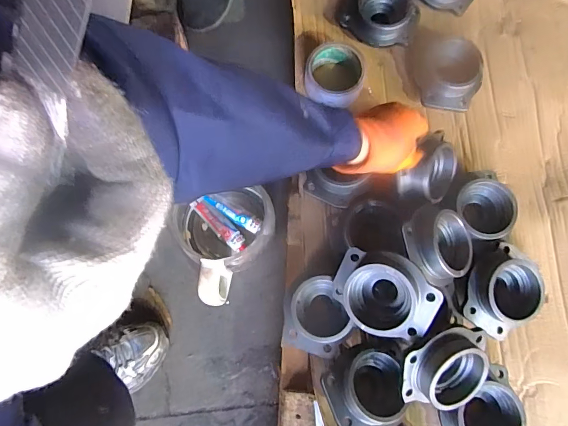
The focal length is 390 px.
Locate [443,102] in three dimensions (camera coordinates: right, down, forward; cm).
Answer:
(24.9, -17.2, 60.1)

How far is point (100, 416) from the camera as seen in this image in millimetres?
254

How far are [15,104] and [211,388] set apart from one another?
648mm

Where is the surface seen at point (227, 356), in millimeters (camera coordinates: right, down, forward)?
(-99, 251, 674)

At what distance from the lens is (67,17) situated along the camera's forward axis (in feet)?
0.33

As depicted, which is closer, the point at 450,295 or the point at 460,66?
the point at 450,295

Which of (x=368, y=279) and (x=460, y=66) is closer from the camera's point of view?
(x=368, y=279)

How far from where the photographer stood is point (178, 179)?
279mm

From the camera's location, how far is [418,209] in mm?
517

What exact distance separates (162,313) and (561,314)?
63.3 cm

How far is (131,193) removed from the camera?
128mm

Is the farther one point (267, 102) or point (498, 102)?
point (498, 102)

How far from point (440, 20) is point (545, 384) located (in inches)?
23.82

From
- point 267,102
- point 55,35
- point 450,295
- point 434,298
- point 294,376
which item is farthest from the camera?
point 294,376

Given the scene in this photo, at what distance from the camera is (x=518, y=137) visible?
2.066 ft

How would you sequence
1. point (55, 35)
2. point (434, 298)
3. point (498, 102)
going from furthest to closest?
point (498, 102)
point (434, 298)
point (55, 35)

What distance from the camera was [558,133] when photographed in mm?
618

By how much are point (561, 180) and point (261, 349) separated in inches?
22.16

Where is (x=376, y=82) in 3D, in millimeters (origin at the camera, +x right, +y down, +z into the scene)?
(157, -223, 655)

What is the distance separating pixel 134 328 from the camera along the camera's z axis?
63.2cm

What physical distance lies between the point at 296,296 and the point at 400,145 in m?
0.24

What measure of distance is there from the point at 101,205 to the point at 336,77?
58.5cm

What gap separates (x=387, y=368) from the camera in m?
0.52
